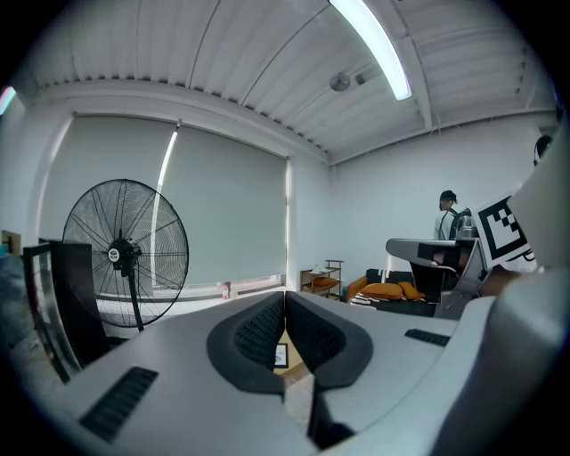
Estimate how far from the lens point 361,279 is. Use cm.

Around 213.9 centimetres.

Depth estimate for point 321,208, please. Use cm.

Around 275.7 centimetres.

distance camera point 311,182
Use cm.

Around 261.7 centimetres.

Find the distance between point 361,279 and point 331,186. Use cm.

Around 214.9 centimetres.

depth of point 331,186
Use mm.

Around 3097 millimetres.

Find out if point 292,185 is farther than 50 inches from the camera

Yep.

